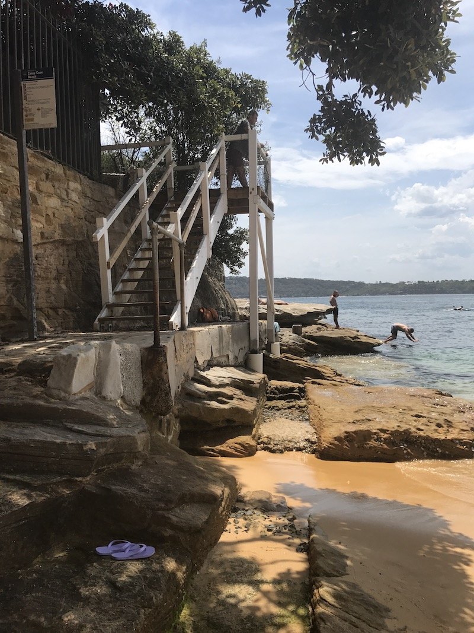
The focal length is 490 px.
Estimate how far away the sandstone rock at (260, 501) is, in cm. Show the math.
Opposite edges: (238, 496), (289, 510)
Real size ≈ 41.1 cm
Size in the image = sqrt((289 - 238)^2 + (510 - 496)^2) = 53 px
Depth = focal length * real size / size in the image = 490 * 41.1 / 53 = 380.0 cm
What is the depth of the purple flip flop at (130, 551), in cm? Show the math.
Opposite edges: (111, 554), (155, 551)
Real size ≈ 22.0 cm
Size in the image = sqrt((155 - 111)^2 + (554 - 551)^2) = 44 px
Depth = focal length * real size / size in the image = 490 * 22.0 / 44 = 245.0 cm
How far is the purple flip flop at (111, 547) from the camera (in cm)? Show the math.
Opposite edges: (97, 554), (129, 541)
Real size ≈ 17.2 cm
Size in the image = sqrt((129 - 97)^2 + (554 - 541)^2) = 35 px
Depth = focal length * real size / size in the image = 490 * 17.2 / 35 = 240.8 cm
